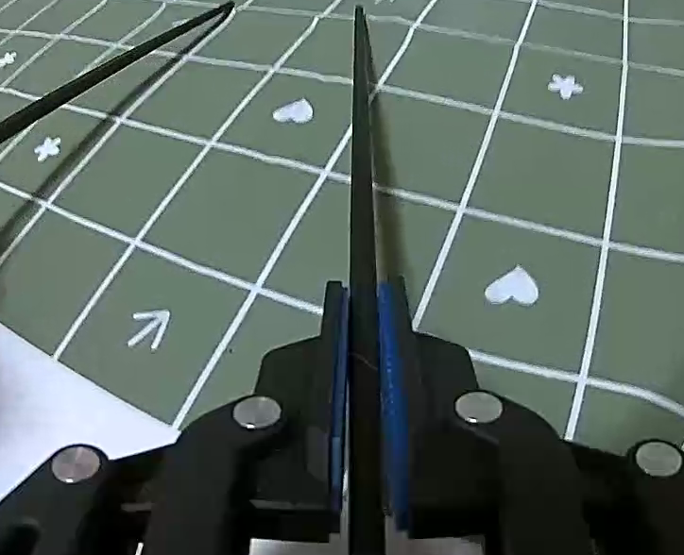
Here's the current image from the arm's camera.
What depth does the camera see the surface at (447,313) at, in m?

The surface at (447,313) lies at roughly 0.164 m from the camera.

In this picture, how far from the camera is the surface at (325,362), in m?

The z-distance from the camera to the surface at (325,362) is 0.098 m.

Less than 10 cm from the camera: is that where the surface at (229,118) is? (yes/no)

No.

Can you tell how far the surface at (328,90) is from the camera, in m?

In this image, the depth of the surface at (328,90) is roughly 0.226 m.

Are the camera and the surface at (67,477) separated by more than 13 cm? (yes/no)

No.

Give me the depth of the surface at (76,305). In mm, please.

In this image, the depth of the surface at (76,305) is roughly 178 mm.

